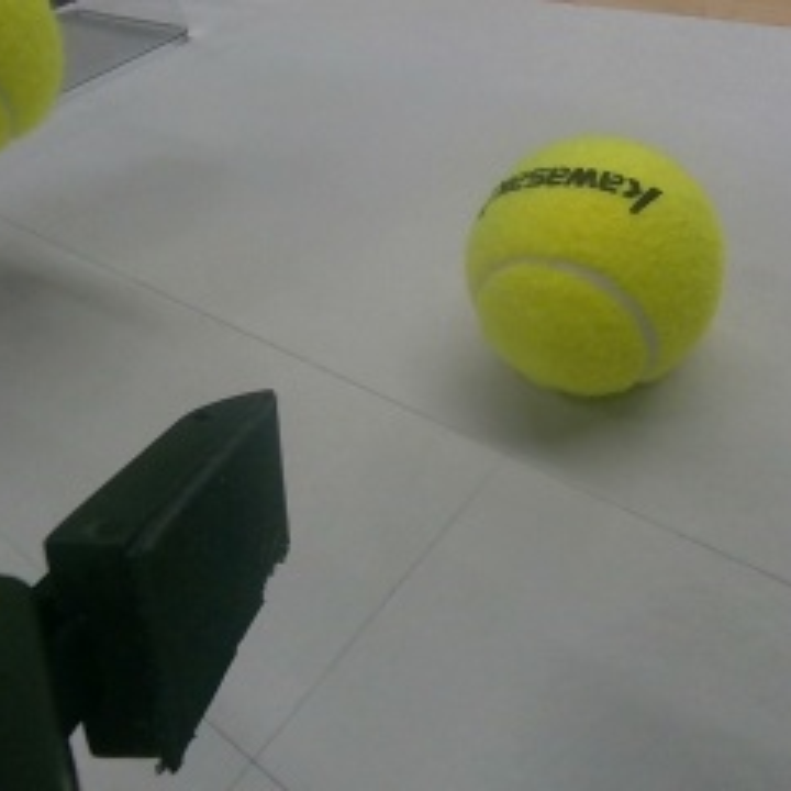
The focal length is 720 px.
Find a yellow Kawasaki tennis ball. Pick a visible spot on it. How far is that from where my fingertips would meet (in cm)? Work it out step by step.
Where the fingertips would meet: pixel (553, 436), depth ≈ 11.2 cm
Yellow Kawasaki tennis ball: pixel (598, 232), depth ≈ 15.9 cm
Ahead = object depth - fingertip depth = 15.9 - 11.2 = 4.7 cm
Right of the fingertips ≈ 1.4 cm
Down from the fingertips ≈ -4.2 cm
Total distance = √(ahead² + right² + down²) = √(4.7² + 1.4² + (-4.2)²) = 6.5 cm
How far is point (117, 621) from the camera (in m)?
0.064
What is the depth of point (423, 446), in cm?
19.8
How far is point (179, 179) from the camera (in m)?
0.322
